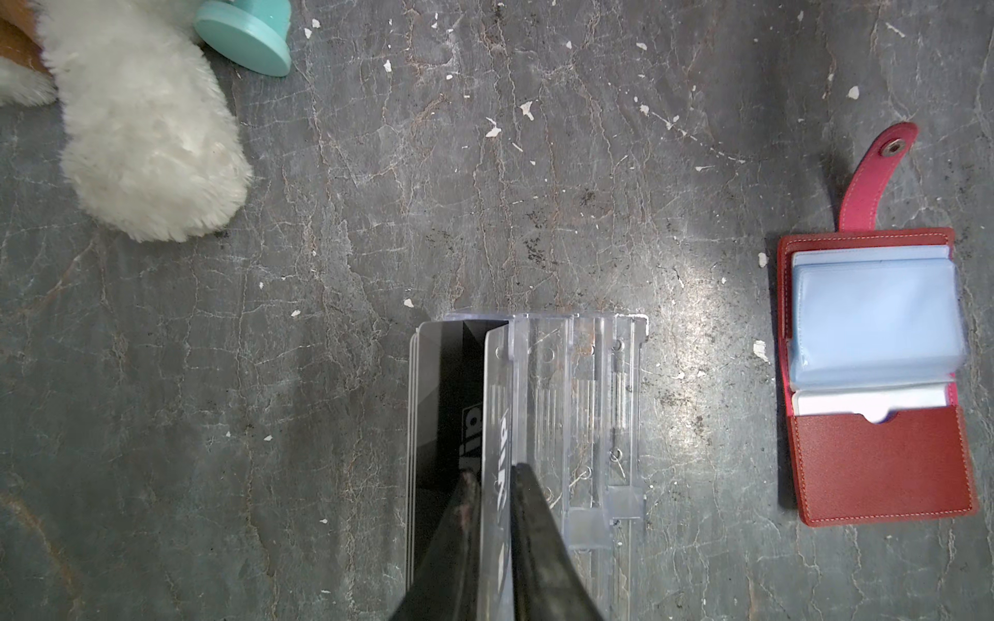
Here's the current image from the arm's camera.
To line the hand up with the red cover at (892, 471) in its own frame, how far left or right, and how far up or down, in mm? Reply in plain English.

To line the gripper up with the red cover at (892, 471) in its own frame, it should move 237 millimetres to the right and 93 millimetres down.

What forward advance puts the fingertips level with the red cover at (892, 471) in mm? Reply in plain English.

The remaining forward travel before the fingers are even with the red cover is 76 millimetres.

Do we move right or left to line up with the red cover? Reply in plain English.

With respect to the fingers, the red cover is located on the right.

